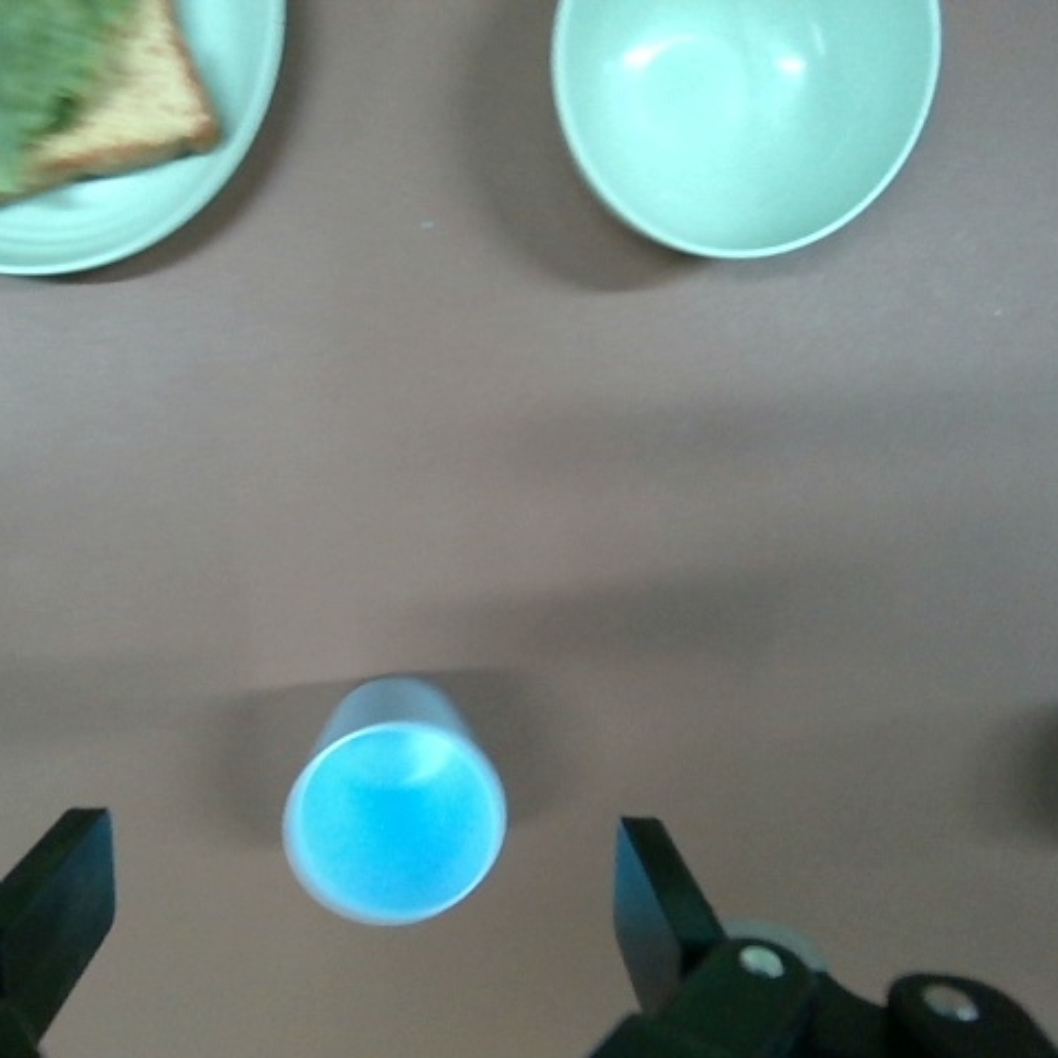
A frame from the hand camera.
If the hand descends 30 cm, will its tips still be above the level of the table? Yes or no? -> no
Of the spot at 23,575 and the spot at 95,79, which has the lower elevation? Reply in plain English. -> It's the spot at 23,575.
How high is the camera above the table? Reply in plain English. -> It's 37.0 cm up.
